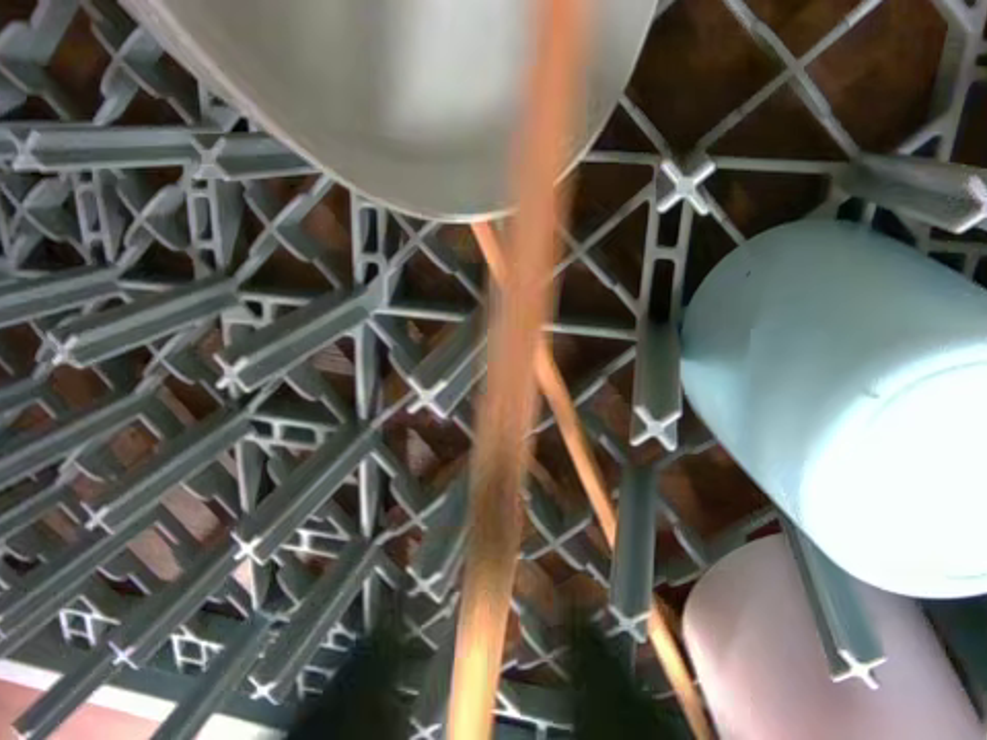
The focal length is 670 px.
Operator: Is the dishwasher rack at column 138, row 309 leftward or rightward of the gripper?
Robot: Left
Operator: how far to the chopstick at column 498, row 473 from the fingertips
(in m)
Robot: About 0.019 m
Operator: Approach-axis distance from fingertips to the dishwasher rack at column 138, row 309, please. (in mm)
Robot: About 120 mm
